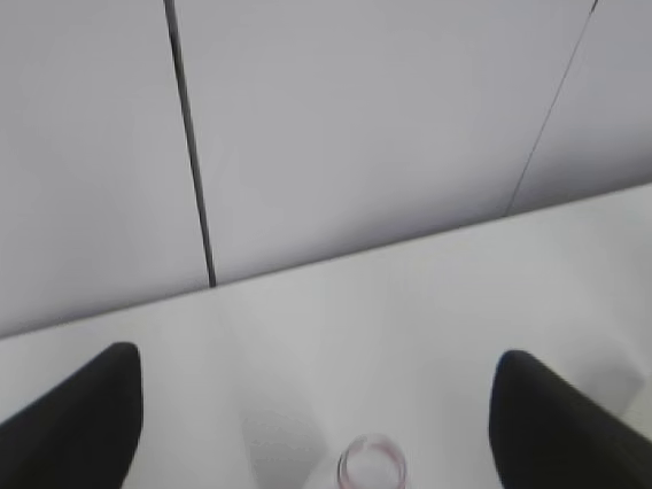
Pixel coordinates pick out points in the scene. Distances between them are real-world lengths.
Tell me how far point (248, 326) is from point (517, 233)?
0.305 meters

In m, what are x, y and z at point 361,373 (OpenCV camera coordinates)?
(0.031, 0.113, 0.500)

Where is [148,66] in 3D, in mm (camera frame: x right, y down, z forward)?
(-129, -130, 407)

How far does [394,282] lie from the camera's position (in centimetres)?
56.5

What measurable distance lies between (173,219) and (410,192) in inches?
9.95

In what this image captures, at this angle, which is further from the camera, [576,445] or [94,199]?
[94,199]

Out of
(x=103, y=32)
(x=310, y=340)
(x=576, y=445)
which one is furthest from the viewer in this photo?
(x=310, y=340)

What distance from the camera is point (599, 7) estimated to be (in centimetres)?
51.7

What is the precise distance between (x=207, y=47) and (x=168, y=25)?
0.106 feet

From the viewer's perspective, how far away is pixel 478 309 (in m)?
0.547

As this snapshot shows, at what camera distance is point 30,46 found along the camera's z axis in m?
0.369

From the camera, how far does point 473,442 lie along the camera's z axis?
1.518 feet

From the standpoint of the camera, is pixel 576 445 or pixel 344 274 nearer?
pixel 576 445

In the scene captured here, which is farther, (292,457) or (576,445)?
(292,457)

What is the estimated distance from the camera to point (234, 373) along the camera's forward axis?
0.498 meters

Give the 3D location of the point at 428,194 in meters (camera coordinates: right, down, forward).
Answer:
(0.114, -0.056, 0.625)

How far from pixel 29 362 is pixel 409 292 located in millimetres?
354

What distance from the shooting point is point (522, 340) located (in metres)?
0.527

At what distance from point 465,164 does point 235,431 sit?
359 millimetres

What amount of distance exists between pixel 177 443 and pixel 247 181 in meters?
0.231

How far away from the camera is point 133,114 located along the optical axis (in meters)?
0.429

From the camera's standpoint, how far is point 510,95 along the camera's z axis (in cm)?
55.9

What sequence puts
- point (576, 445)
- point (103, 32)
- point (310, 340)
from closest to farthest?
1. point (576, 445)
2. point (103, 32)
3. point (310, 340)
